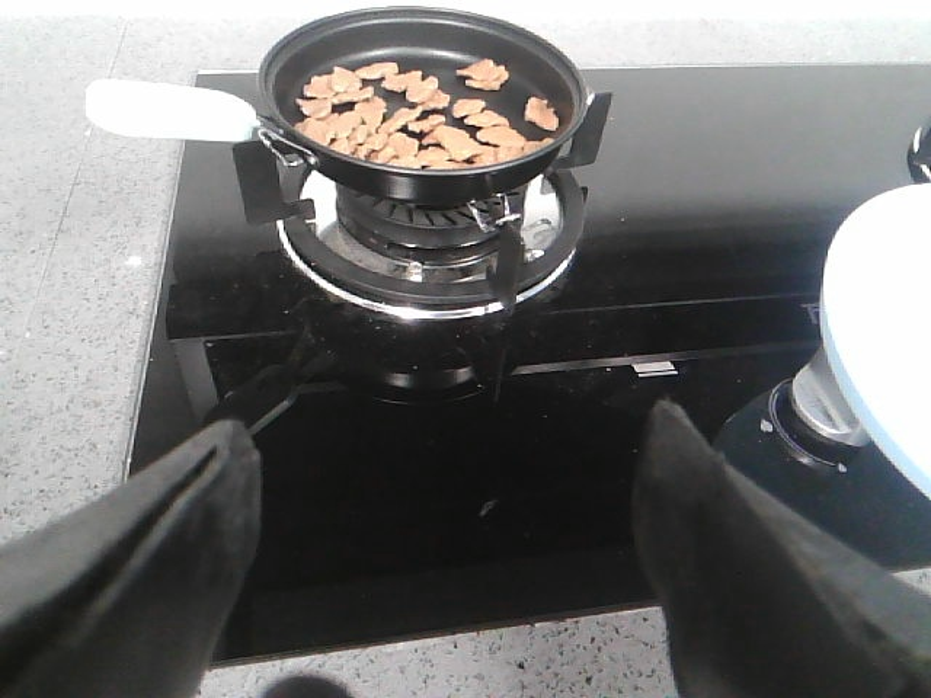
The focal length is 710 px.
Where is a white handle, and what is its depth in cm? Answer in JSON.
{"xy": [127, 108], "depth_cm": 27.6}
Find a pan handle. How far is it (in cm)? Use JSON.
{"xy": [586, 141], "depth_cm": 43.5}
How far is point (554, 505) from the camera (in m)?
0.303
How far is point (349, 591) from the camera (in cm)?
27.3
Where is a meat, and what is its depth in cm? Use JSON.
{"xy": [538, 112], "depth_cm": 38.8}
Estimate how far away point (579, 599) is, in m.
0.278
